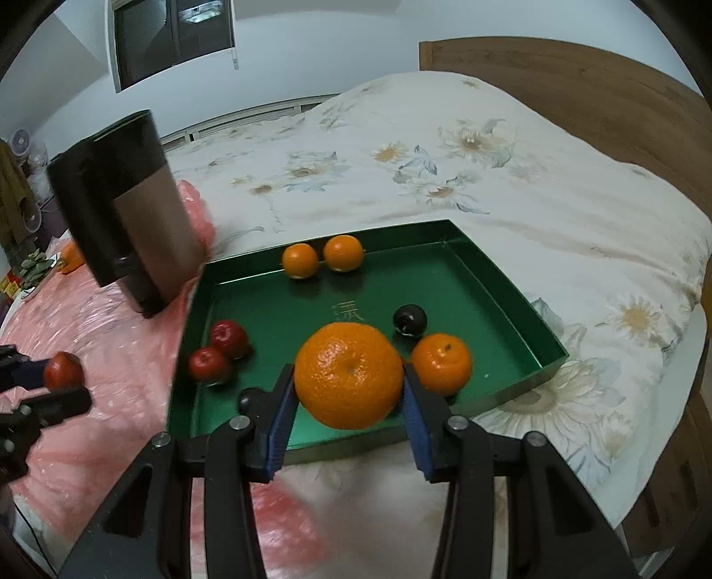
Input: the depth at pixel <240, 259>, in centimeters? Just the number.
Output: 29.2
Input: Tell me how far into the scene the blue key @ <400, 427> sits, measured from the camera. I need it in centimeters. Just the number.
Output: not visible
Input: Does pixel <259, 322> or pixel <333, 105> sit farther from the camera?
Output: pixel <333, 105>
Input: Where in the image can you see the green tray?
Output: <509, 288>
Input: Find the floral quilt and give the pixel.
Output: <445, 156>
